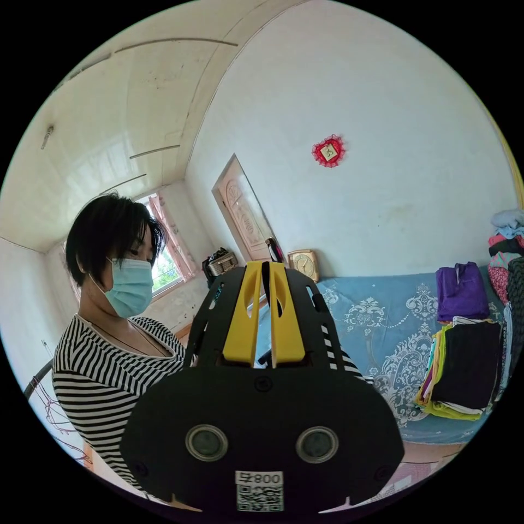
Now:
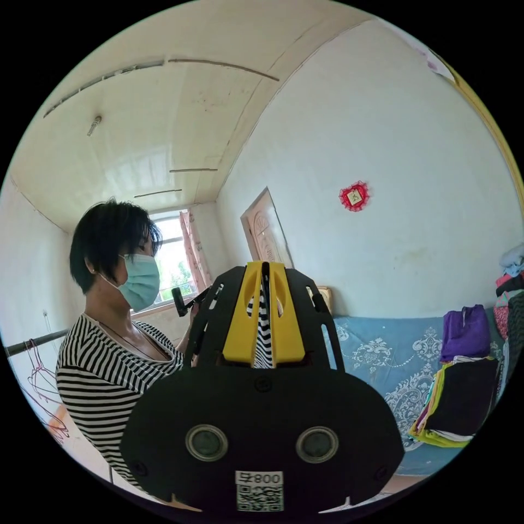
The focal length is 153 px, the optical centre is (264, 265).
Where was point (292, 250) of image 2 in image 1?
[269, 216]
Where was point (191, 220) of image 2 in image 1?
[162, 204]
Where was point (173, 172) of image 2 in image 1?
[134, 157]
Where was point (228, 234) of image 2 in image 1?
[203, 211]
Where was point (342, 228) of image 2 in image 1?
[319, 187]
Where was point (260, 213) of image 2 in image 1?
[231, 182]
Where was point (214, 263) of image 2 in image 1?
[193, 244]
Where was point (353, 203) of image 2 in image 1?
[328, 158]
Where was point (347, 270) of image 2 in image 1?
[329, 230]
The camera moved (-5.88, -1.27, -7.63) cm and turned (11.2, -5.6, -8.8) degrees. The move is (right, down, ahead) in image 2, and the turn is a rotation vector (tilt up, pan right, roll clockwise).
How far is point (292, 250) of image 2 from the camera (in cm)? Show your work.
Match in image 1: (269, 216)
Lens distortion: small
With the camera's turn undone = (269, 216) rotated by (-11.2, 5.6, 8.8) degrees = (289, 249)
Shift in x = 289 - 292 = -3 px, too small to triangulate
Estimated depth ≈ 203.5 cm
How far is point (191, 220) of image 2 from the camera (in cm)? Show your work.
Match in image 1: (162, 204)
Lens distortion: too large to triangulate
Estimated depth ≈ 357.1 cm
